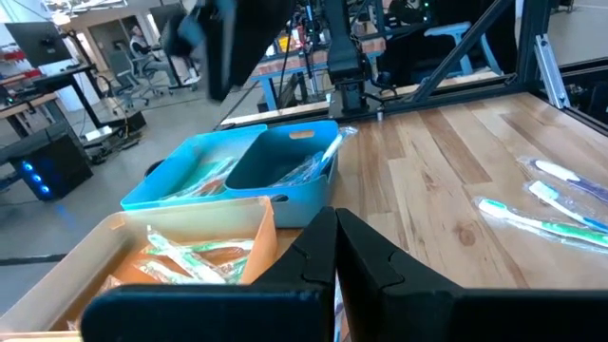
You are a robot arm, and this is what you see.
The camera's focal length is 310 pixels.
What's the depth to the spot at pixel 60,139? Report lengths in m. about 2.98m
Which one is closer to the lens, the spot at pixel 309,188 or the spot at pixel 186,306, in this image? the spot at pixel 186,306
Depth check: which is nearer the camera, the spot at pixel 24,270 or the spot at pixel 24,107? the spot at pixel 24,270
